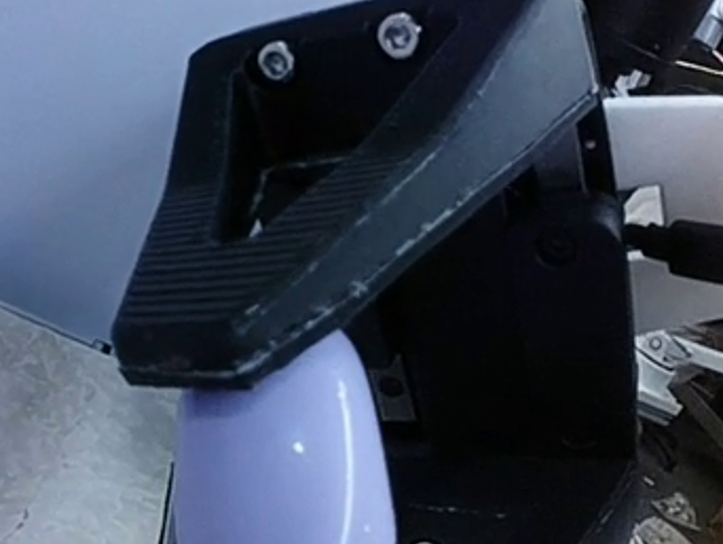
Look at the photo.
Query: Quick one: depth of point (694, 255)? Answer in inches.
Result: 5 inches
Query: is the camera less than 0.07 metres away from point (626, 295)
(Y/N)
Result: N
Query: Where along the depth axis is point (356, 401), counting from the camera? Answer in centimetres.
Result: 7 centimetres
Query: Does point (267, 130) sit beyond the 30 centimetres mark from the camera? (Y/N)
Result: N
